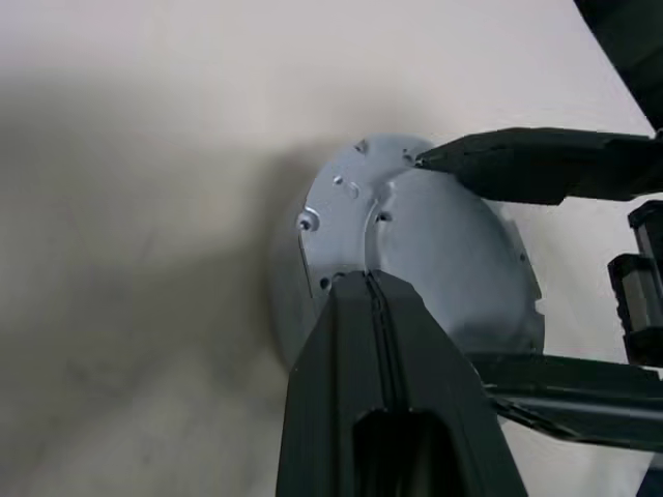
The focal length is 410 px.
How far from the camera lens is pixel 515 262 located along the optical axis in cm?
13.6

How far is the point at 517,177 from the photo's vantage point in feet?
0.44

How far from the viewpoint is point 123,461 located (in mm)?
89

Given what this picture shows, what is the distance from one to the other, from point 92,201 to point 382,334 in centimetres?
8.5

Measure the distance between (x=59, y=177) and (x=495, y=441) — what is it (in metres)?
0.11

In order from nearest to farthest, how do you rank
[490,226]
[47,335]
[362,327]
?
1. [362,327]
2. [47,335]
3. [490,226]

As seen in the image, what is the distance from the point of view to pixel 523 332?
0.418 feet

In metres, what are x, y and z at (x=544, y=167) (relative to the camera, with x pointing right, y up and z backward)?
(0.069, 0.026, -0.127)

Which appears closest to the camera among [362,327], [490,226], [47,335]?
[362,327]

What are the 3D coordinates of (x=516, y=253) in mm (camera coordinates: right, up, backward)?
(65, -1, -138)

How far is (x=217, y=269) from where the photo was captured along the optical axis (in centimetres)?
11.6

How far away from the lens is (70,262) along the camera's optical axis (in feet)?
0.32

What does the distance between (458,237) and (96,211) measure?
0.340 feet

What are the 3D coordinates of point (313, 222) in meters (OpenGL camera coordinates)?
(-0.004, 0.007, -0.110)

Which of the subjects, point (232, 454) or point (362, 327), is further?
point (232, 454)

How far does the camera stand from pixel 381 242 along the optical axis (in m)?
0.11

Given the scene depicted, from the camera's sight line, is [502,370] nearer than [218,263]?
Yes

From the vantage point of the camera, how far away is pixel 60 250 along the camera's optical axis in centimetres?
9.8

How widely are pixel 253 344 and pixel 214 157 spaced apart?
0.06 meters

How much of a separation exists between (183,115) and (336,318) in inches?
3.68

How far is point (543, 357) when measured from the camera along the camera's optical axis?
0.10m

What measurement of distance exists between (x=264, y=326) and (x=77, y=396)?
1.89 inches

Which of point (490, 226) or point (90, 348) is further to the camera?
point (490, 226)
